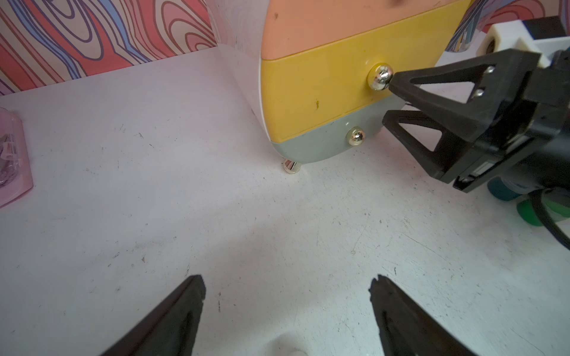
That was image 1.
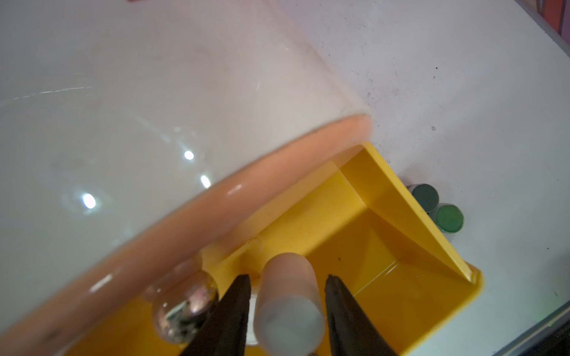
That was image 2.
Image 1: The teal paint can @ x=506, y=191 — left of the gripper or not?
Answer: No
